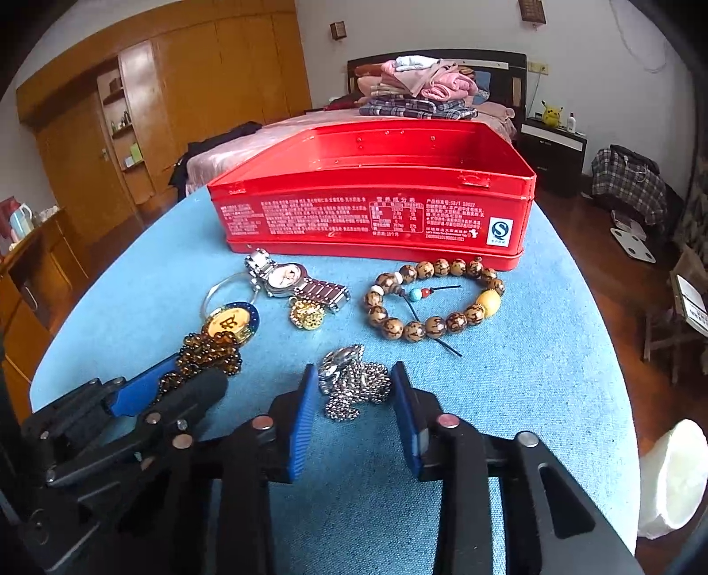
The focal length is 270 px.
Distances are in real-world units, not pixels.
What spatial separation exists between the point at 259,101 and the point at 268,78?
34.5 cm

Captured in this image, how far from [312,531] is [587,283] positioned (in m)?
1.203

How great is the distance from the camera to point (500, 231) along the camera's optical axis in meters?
0.146

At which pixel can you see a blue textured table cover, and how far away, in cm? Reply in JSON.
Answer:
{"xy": [509, 389], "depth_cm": 10.7}

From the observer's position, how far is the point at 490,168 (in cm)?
23.8

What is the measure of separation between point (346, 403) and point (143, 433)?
8.5cm

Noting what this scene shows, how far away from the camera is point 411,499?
0.269 ft

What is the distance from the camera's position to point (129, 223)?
2.238m

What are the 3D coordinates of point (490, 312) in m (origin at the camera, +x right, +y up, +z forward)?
(0.074, -0.006, 0.134)

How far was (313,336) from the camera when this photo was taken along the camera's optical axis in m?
0.148

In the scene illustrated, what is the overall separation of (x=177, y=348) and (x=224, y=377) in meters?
0.062

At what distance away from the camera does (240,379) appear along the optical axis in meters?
0.132

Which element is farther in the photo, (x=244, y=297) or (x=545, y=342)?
(x=244, y=297)

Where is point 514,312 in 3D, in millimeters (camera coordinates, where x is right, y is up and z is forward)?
(93, -6, 138)

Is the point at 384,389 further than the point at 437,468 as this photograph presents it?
Yes

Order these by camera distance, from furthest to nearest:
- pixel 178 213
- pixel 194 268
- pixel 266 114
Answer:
pixel 266 114 → pixel 178 213 → pixel 194 268

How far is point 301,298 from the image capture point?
167mm

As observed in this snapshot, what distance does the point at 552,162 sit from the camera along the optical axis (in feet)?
4.139
